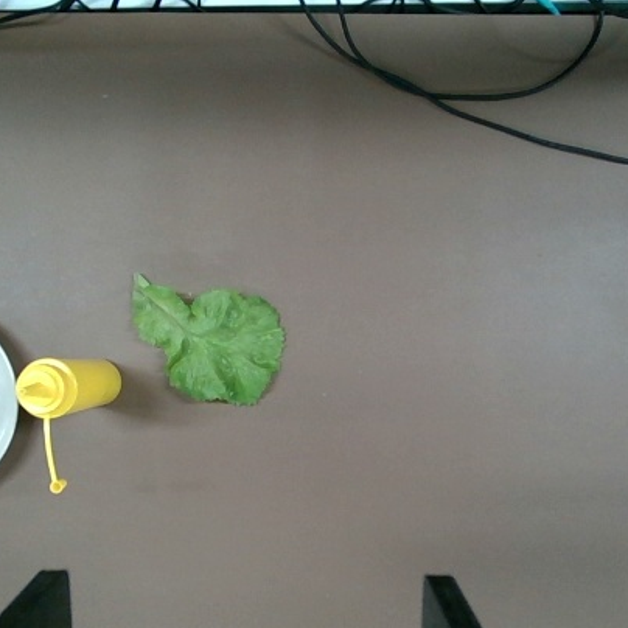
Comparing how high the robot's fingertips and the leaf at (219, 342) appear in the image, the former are lower.
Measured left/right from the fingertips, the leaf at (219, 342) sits 6 centimetres left.
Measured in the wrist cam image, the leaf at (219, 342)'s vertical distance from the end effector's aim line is 4 centimetres up.
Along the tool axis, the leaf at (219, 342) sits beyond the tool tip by 44 centimetres.
